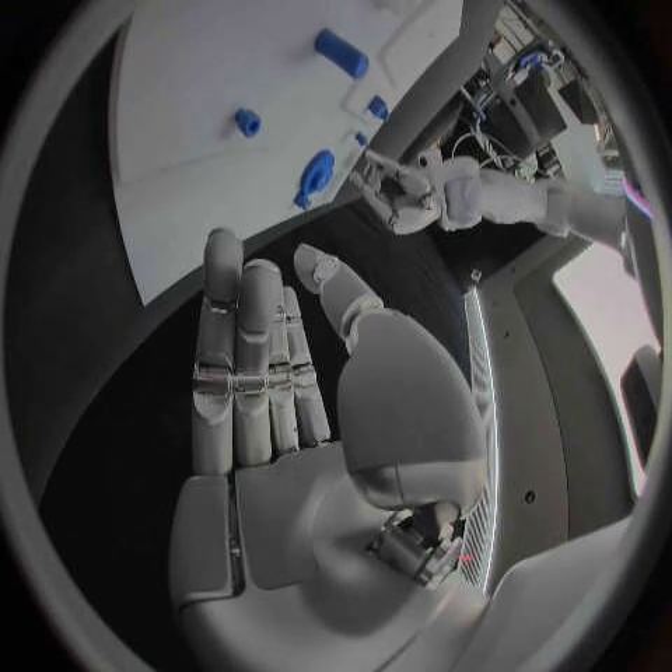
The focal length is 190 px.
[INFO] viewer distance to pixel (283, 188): 8.5 in.
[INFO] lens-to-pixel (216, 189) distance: 5.0 in.
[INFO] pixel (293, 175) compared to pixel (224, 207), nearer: Pixel (224, 207).
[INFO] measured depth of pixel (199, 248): 6.4 in.
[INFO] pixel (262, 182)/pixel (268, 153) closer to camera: Pixel (268, 153).
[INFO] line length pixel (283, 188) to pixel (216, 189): 4.4 in.
